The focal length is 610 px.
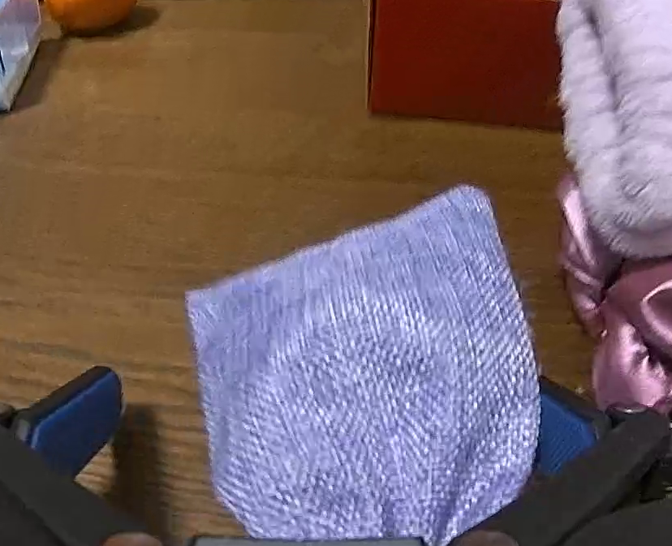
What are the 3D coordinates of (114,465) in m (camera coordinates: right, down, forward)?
(-0.058, 0.052, 0.148)

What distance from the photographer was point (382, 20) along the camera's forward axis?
24.5cm

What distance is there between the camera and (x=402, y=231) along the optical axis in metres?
0.16

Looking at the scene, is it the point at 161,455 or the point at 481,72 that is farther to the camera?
the point at 481,72

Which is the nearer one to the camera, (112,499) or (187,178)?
(112,499)

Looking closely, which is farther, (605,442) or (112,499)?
(112,499)

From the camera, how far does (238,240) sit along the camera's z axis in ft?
0.70

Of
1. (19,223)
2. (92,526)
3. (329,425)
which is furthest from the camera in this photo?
(19,223)

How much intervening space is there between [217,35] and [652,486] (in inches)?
13.34

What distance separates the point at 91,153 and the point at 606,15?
0.21m

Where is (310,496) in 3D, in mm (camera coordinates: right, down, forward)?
(-4, 41, 106)

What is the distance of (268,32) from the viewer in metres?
0.35

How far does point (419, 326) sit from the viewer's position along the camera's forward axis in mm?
128

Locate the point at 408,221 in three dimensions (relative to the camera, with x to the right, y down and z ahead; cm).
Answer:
(2.0, -1.4, 16.7)

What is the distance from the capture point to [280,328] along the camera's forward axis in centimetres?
13.7

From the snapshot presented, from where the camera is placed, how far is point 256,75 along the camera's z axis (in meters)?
0.31

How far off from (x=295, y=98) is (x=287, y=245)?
0.11 metres

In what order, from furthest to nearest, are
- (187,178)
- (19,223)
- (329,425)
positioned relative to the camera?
(187,178) → (19,223) → (329,425)

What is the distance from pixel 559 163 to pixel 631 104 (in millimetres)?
130

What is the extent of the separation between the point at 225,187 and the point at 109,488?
5.11 inches

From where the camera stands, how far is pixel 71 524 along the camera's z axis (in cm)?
6.5

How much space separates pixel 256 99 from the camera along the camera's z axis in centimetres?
28.8

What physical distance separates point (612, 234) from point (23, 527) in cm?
14.3
